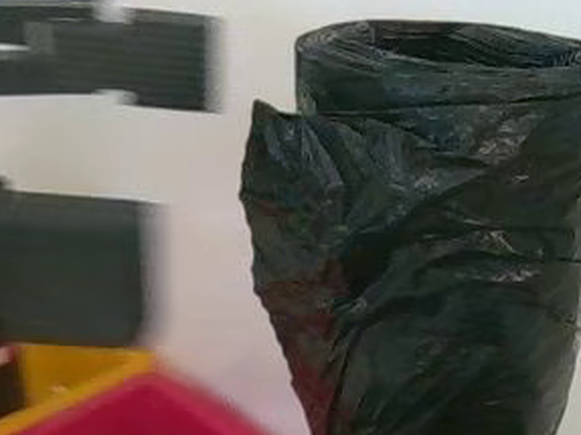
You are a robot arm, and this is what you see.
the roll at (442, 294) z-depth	10cm.
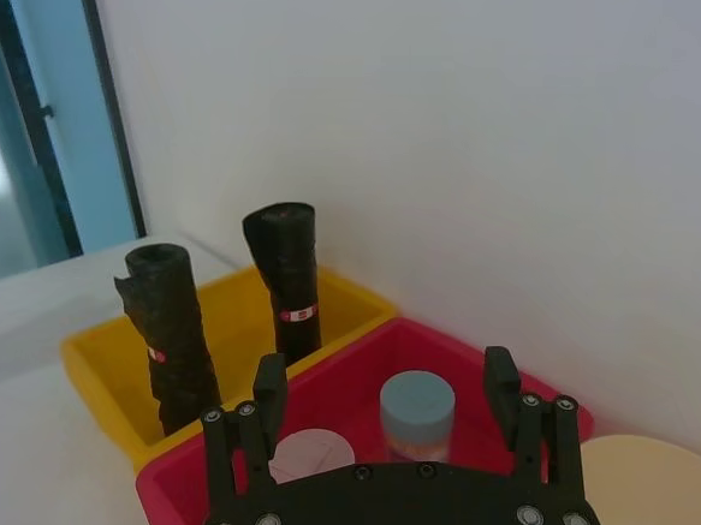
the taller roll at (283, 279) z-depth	39cm.
